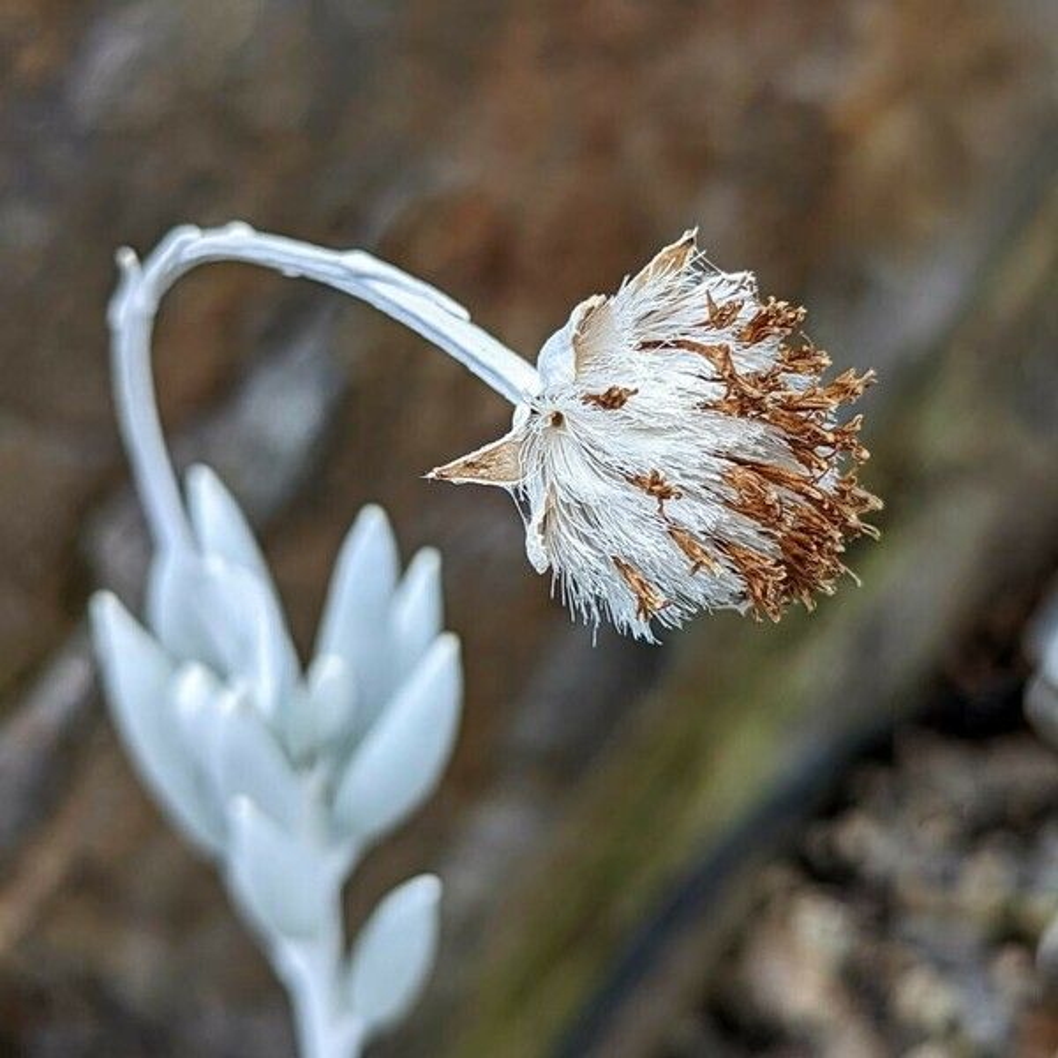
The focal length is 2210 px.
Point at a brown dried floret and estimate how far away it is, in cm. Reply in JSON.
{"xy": [640, 589], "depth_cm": 11.0}
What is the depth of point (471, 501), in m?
0.184
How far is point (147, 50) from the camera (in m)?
0.165
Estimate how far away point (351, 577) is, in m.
0.139
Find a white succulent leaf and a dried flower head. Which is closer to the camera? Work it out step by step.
White succulent leaf: pixel (150, 720), depth ≈ 13.7 cm
Dried flower head: pixel (681, 454), depth ≈ 11.2 cm
Comparison: 11.2 < 13.7
Closer: dried flower head
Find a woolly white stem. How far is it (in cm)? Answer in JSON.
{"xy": [290, 263], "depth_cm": 11.3}
